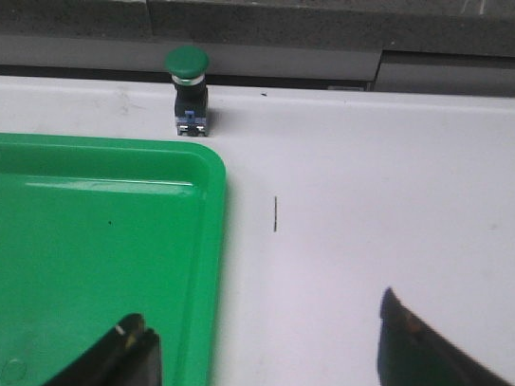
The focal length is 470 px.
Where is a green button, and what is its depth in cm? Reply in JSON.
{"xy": [187, 62], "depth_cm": 39.9}
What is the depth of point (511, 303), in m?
0.358
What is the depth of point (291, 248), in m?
0.380
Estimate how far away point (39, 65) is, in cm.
49.4
